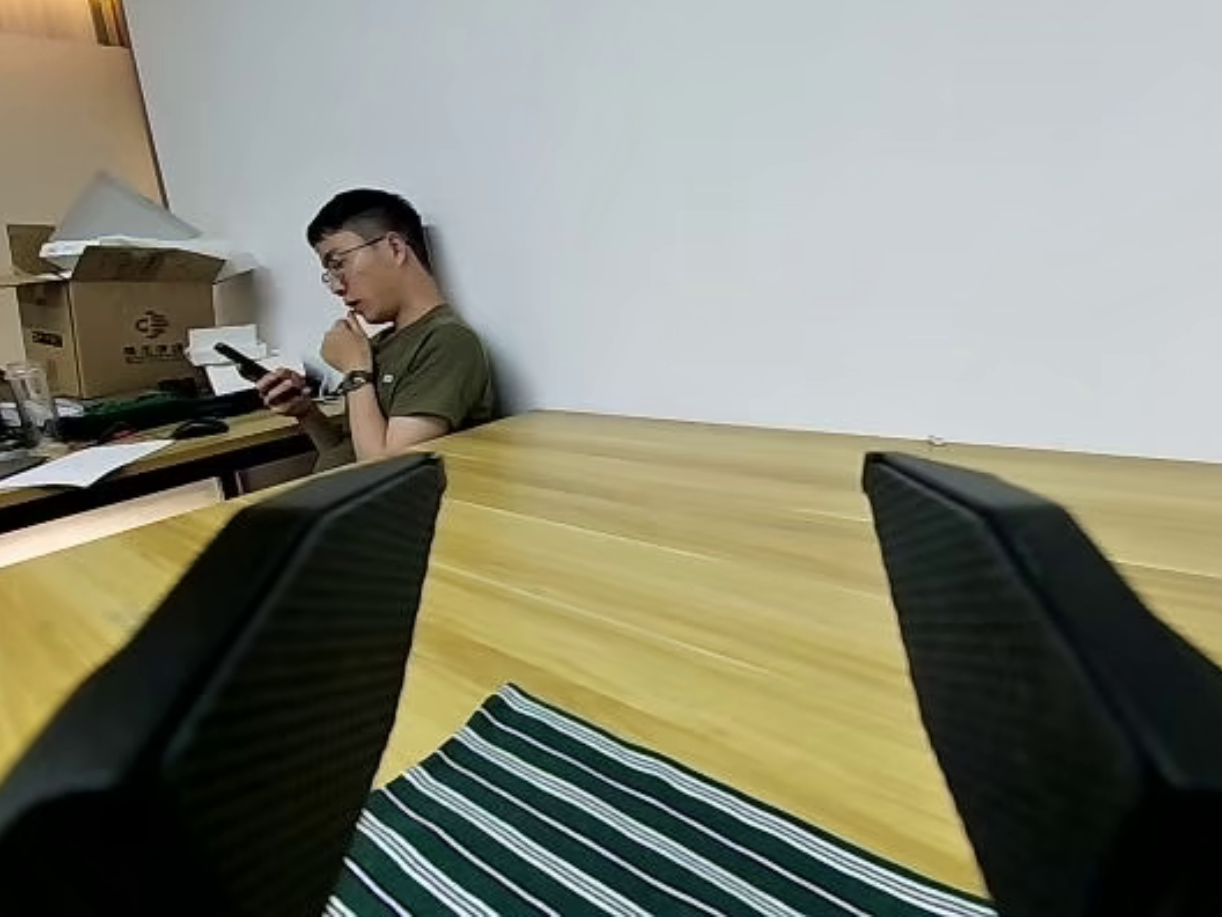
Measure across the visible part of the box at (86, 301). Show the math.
Physical size ≈ 31.3 cm
Opposite edges: (71, 394), (96, 246)
Size in the image = √((96 - 71)² + (394 - 246)²) = 150 px
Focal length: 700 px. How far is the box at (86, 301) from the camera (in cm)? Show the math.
Depth = focal length × physical size / size in the image = 700 × 31.3 / 150 = 146.1 cm
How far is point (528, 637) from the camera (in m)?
0.50
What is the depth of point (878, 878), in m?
0.28
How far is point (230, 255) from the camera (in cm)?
159.8
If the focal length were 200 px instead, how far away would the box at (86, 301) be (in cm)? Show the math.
Depth = focal length × physical size / size in the image = 200 × 31.3 / 150 = 41.7 cm
